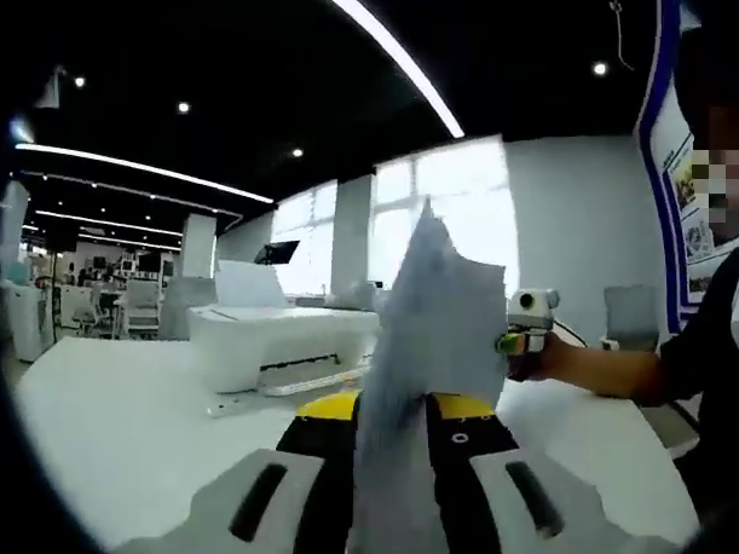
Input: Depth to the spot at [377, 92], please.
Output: 2166 mm.
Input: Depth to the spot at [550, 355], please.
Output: 326 mm.
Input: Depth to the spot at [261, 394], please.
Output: 404 mm.
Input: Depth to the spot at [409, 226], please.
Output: 2932 mm.
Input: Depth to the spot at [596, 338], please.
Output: 1557 mm.
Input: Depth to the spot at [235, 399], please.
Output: 363 mm.
